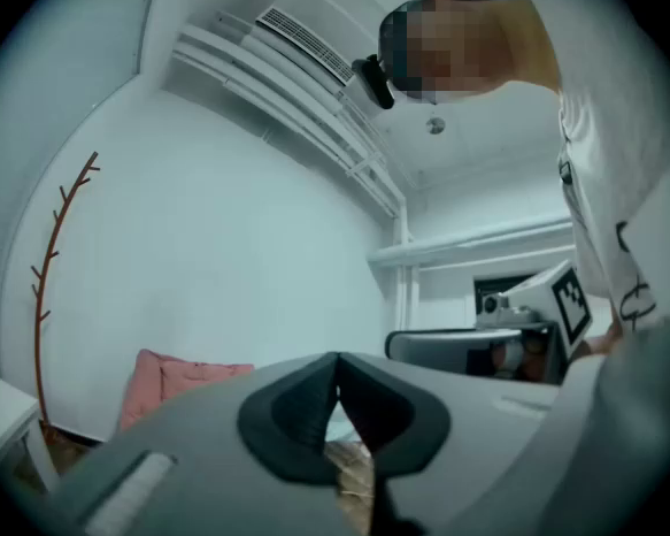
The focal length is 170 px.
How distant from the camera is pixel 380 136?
1.553 meters

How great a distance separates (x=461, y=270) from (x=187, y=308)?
2.512m

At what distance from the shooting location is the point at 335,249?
1754 mm

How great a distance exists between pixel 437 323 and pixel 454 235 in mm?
1014

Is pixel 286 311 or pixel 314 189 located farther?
pixel 314 189

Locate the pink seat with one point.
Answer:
(176, 382)

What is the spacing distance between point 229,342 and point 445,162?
2939mm

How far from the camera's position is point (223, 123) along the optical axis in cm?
102.3

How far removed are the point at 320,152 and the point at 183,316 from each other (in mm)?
2014

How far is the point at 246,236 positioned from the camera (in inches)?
45.04

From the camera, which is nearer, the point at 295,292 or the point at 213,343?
the point at 213,343

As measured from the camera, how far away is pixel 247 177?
46.20 inches

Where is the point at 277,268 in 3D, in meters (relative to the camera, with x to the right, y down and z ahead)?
(-0.443, 0.004, 1.293)

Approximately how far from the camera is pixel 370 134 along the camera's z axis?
158.6 centimetres

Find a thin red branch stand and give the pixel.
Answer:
[45, 265]

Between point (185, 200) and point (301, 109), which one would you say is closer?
point (185, 200)

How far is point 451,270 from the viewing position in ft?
6.031

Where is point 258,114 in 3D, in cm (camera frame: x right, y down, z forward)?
(-71.8, -147.0, 124.3)

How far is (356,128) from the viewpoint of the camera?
55.21 inches
